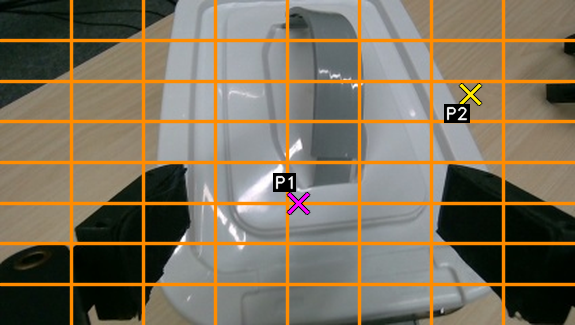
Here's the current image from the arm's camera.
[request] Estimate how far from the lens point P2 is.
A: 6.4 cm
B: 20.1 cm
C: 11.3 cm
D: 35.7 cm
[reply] D
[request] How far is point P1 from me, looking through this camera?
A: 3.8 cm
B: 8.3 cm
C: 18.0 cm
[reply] C
